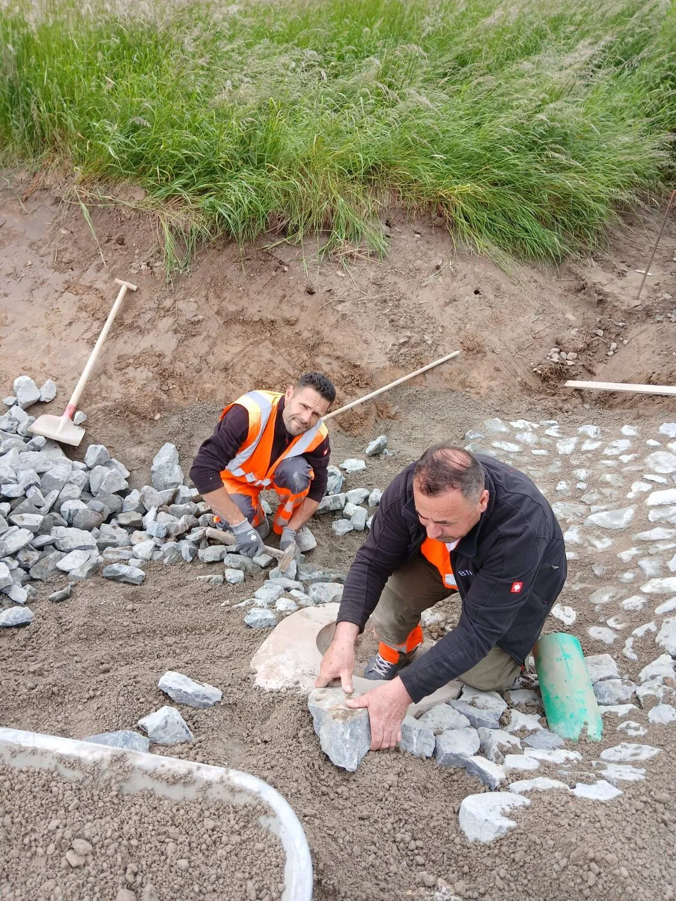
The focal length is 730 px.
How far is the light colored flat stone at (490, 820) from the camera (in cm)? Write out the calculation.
Opposite edges: (460, 803), (529, 803)
Physical size ≈ 19.4 cm
Size in the image = 529 - 460 = 69 px
Distance = focal length · physical size / size in the image = 730 · 19.4 / 69 = 205.2 cm
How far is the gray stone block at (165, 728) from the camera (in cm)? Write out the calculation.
Opposite edges: (162, 707), (182, 743)
Physical size ≈ 12.9 cm
Size in the image = √((182 - 162)² + (743 - 707)²) = 41 px
Distance = focal length · physical size / size in the image = 730 · 12.9 / 41 = 229.7 cm
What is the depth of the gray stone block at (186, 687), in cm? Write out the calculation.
Opposite edges: (160, 678), (219, 701)
Physical size ≈ 21.7 cm
Size in the image = √((219 - 160)² + (701 - 678)²) = 63 px
Distance = focal length · physical size / size in the image = 730 · 21.7 / 63 = 251.4 cm
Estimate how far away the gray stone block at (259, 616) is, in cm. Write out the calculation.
Opposite edges: (244, 618), (278, 620)
Physical size ≈ 14.9 cm
Size in the image = √((278 - 244)² + (620 - 618)²) = 34 px
Distance = focal length · physical size / size in the image = 730 · 14.9 / 34 = 319.9 cm
